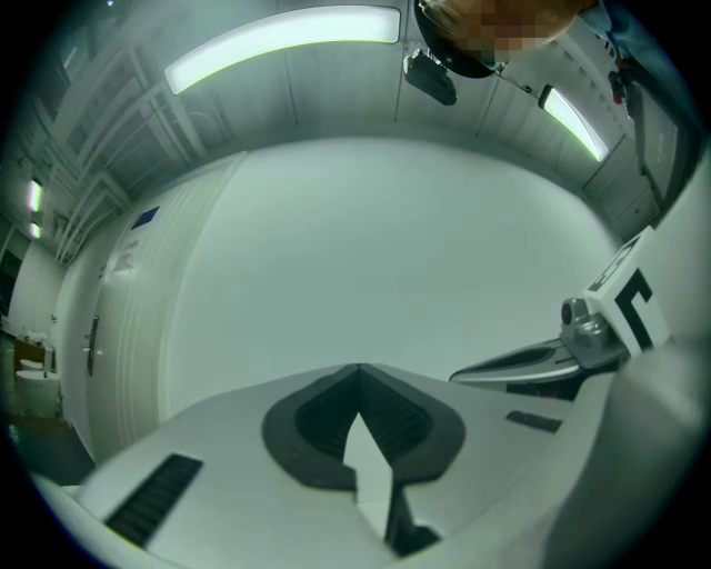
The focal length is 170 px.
**Question:** Which is further off, pixel column 257, row 209 or pixel column 463, row 282?
**Answer:** Pixel column 257, row 209.

**Question:** Work out whether pixel column 288, row 138 or pixel column 422, row 337 is the more distant one.
**Answer:** Pixel column 288, row 138.

**Question:** Point to a white wall, then give the depth in cm.
**Answer:** column 366, row 257, 39 cm

